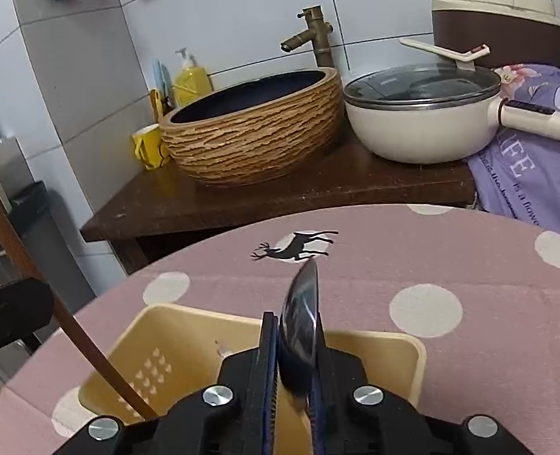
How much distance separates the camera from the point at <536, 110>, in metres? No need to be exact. Approx. 0.43 m
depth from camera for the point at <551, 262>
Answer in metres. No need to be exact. Approx. 0.32 m
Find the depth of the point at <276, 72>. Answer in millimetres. Approx. 938 mm
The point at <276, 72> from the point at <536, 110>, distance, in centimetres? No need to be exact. Approx. 68 cm
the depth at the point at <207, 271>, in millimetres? Approx. 482 mm
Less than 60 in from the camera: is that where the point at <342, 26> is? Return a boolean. True
